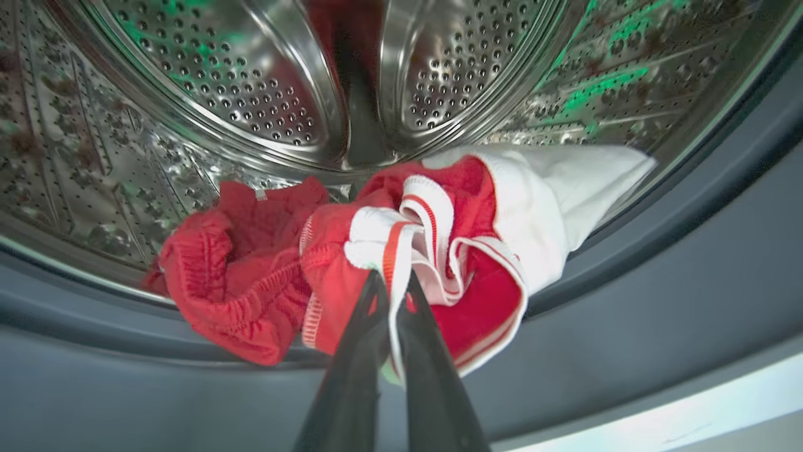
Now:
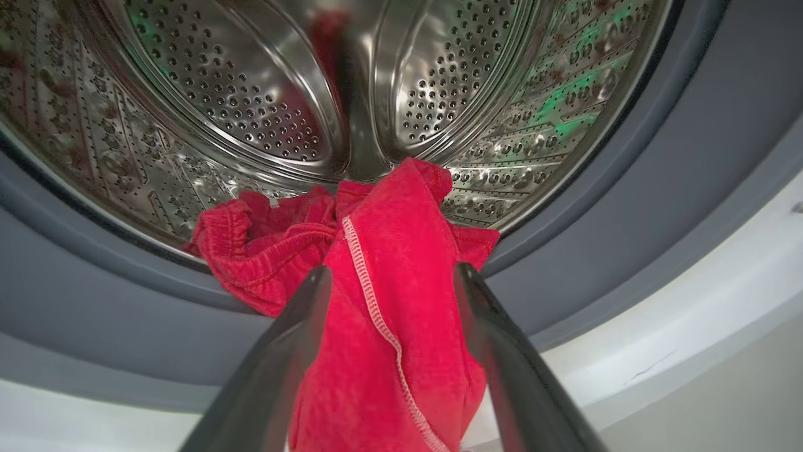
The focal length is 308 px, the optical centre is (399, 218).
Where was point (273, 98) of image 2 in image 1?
[262, 72]
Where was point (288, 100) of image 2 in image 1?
[279, 75]
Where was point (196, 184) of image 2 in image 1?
[171, 173]
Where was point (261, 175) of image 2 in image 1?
[248, 160]
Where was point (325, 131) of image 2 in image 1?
[321, 113]
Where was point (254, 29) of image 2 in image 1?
out of view
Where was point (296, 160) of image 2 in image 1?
[288, 144]
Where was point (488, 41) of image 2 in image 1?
[514, 17]
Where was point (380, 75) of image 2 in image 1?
[387, 50]
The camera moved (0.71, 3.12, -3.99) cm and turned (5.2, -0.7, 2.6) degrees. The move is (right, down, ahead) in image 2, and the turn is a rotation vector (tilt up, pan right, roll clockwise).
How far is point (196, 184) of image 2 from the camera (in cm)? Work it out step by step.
Same point in image 1: (171, 173)
Lens distortion: small
Without the rotation = (171, 173) rotated by (-5.2, 0.7, -2.6) degrees = (177, 212)
Disparity in y = 212 - 184 = 28 px
Pixels from centre = 212 - 218 = -6 px
Depth = (focal length * move down - pixels from centre * move ahead) / disparity = (308 * 3.12 - (-6) * (-3.99)) / 28 = (960.96 - 23.94) / 28 = 937.02 / 28 = 33.5 cm
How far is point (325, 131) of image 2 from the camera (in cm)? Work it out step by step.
Same point in image 1: (321, 113)
Lens distortion: small
Without the rotation = (321, 113) rotated by (-5.2, 0.7, -2.6) degrees = (323, 147)
Disparity in y = 147 - 131 = 16 px
Pixels from centre = 147 - 218 = -71 px
Depth = (focal length * move down - pixels from centre * move ahead) / disparity = (308 * 3.12 - (-71) * (-3.99)) / 16 = (960.96 - 283.29) / 16 = 677.67 / 16 = 42.4 cm
